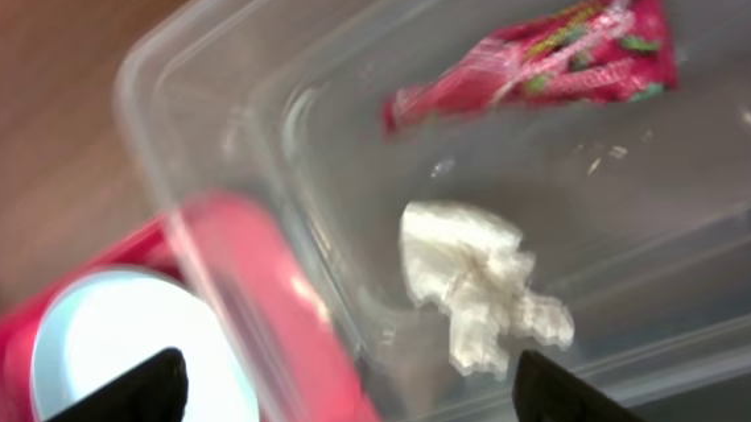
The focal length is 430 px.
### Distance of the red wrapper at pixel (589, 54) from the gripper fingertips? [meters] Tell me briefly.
The separation between the fingertips and the red wrapper at pixel (589, 54) measures 0.192 meters.

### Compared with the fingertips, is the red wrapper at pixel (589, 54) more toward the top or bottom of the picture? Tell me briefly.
The red wrapper at pixel (589, 54) is nearer the top of the picture than the fingertips.

